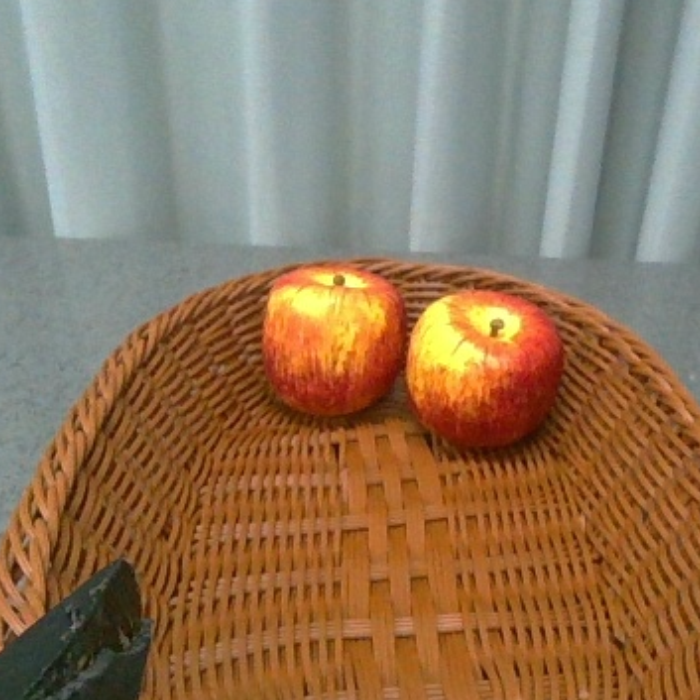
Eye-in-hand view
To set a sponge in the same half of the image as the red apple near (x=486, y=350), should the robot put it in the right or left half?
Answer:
Right
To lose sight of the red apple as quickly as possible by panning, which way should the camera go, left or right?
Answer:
Left
